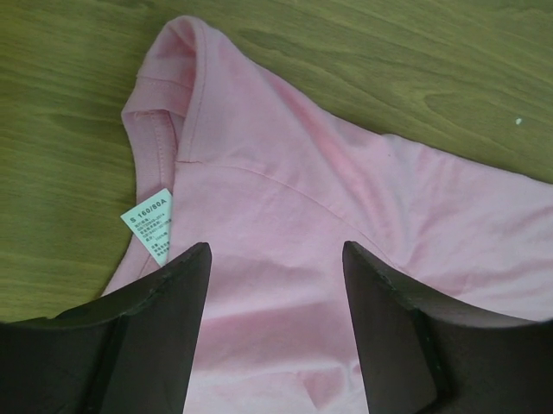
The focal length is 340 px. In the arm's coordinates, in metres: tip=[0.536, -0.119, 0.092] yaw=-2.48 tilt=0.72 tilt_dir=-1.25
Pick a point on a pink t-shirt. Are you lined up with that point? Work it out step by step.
Pink t-shirt: pixel (275, 181)
Spot straight below the gripper: (242, 207)
Offset right in the image ≈ 0.021 m
Offset up in the image ≈ 0.016 m
Image right, in the arm's axes = (cos(yaw), sin(yaw)) = (cos(-2.48), sin(-2.48)) = (-0.789, -0.614)
Image up, in the arm's axes = (-sin(yaw), cos(yaw)) = (0.614, -0.789)
Move = offset right × image right + offset up × image up = 0.021 × (-0.789, -0.614) + 0.016 × (0.614, -0.789) = (-0.007, -0.026) m
New position = tip + move = (0.536, -0.119) + (-0.007, -0.026) = (0.529, -0.145) m
Length of the move = √((-0.007)² + (-0.026)²) = 0.027 m
Lined up (within 0.02 m)? 0.027 ≥ 0.02, so no
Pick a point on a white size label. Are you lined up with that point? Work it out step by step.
White size label: pixel (149, 219)
Spot straight below the gripper: (242, 207)
Offset right in the image ≈ -0.057 m
Offset up in the image ≈ -0.003 m
Image right, in the arm's axes = (cos(yaw), sin(yaw)) = (cos(-2.48), sin(-2.48)) = (-0.789, -0.614)
Image up, in the arm's axes = (-sin(yaw), cos(yaw)) = (0.614, -0.789)
Move = offset right × image right + offset up × image up = -0.057 × (-0.789, -0.614) + (-0.003) × (0.614, -0.789) = (0.043, 0.037) m
New position = tip + move = (0.536, -0.119) + (0.043, 0.037) = (0.579, -0.082) m
Length of the move = √(0.043² + 0.037²) = 0.057 m
Lined up (within 0.02 m)? 0.057 ≥ 0.02, so no
